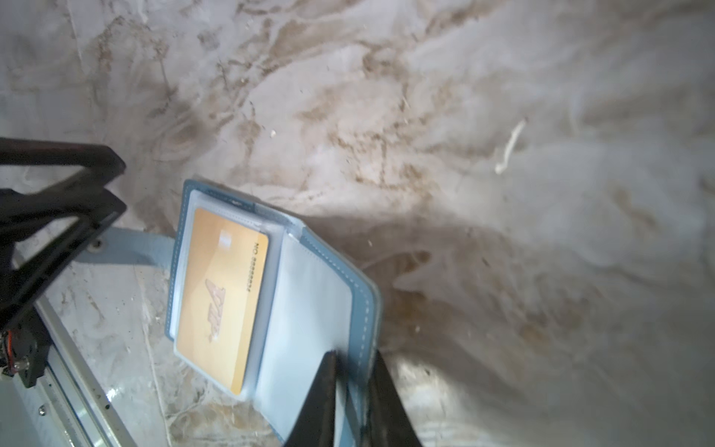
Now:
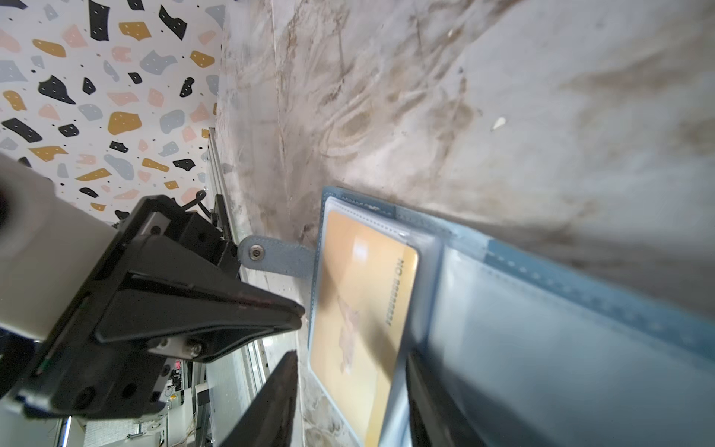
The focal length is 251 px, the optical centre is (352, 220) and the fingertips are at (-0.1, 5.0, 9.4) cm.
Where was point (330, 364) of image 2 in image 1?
[198, 339]
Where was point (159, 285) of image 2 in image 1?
out of view
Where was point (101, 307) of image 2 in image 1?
out of view
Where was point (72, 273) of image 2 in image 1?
out of view
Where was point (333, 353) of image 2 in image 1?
[201, 329]
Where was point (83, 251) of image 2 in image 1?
out of view
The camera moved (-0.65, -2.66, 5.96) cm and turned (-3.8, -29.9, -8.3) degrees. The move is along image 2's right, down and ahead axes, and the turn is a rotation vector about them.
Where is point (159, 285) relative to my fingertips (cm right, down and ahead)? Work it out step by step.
In image 1: out of view, so can't triangulate
Depth ≈ 11.8 cm
Right of the camera ≈ -9.1 cm
Down from the camera ≈ 2.9 cm
Offset = (right, down, depth) - fingertips = (-9.1, 2.9, 11.8) - (-0.1, 5.0, 9.4) = (-9.0, -2.1, 2.4) cm
Would closing now pinch that exact spot? no
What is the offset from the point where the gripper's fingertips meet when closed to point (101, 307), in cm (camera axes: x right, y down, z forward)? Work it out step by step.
In image 1: out of view, so can't triangulate
Depth ≈ 10.7 cm
Right of the camera ≈ -10.7 cm
Down from the camera ≈ 3.5 cm
Offset = (right, down, depth) - fingertips = (-10.7, 3.5, 10.7) - (-0.1, 5.0, 9.4) = (-10.6, -1.5, 1.3) cm
Would closing now pinch that exact spot? no
